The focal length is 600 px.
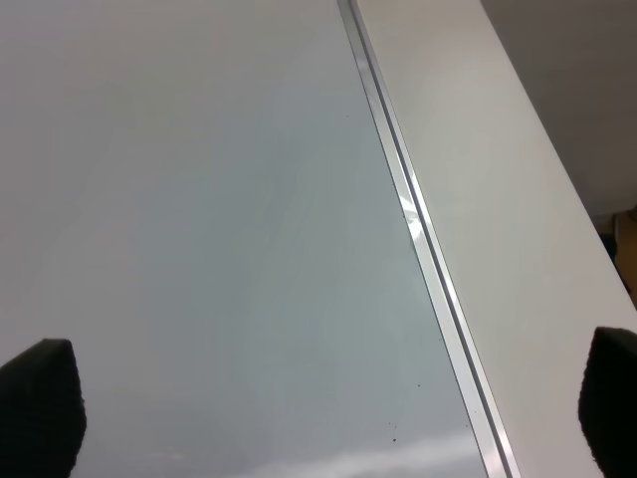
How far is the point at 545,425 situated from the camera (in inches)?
14.05

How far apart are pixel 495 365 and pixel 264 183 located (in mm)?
212

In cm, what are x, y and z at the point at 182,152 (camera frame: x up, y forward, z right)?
(7.1, 47.7, -10.6)

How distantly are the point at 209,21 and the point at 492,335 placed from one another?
0.39 meters

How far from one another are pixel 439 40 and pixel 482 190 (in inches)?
7.17

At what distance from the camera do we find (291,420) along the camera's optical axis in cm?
35.6

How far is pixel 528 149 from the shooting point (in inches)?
19.09

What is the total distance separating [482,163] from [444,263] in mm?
102

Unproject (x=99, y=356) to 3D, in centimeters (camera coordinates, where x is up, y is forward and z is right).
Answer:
(-7.1, 37.7, -13.5)

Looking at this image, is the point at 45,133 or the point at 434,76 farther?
the point at 434,76

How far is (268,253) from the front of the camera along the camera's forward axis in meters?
0.42

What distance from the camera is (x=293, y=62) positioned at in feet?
1.78

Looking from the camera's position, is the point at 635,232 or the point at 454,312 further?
the point at 635,232

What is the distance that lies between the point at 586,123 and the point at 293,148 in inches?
30.07

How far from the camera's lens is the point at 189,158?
0.47m

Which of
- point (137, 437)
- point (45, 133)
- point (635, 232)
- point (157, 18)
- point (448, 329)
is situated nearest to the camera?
point (137, 437)

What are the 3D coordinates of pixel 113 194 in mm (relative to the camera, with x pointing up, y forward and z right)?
(36, 452, -151)

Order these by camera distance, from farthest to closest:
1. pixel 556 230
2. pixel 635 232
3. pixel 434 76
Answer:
pixel 635 232
pixel 434 76
pixel 556 230

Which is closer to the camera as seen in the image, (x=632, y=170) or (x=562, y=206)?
(x=562, y=206)

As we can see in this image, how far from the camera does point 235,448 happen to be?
346mm

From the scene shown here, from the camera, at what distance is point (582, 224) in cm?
44.3

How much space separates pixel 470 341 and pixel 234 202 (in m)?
0.20

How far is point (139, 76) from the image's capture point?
52.9 centimetres
